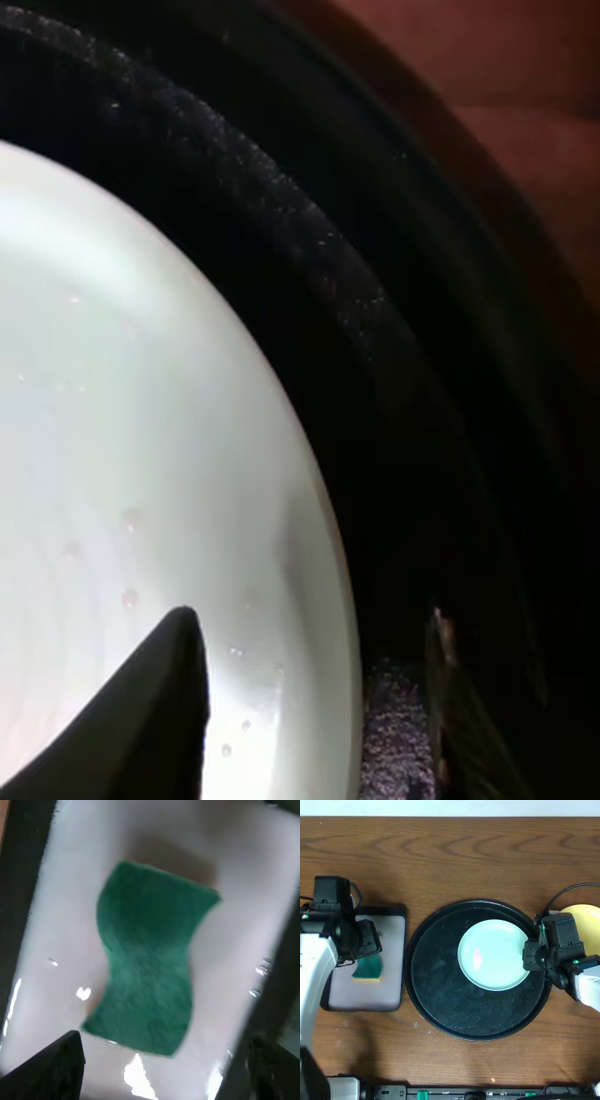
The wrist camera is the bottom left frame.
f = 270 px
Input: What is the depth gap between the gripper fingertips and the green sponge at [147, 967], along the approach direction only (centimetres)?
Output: around 7.6 centimetres
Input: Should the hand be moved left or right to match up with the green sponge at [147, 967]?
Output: left
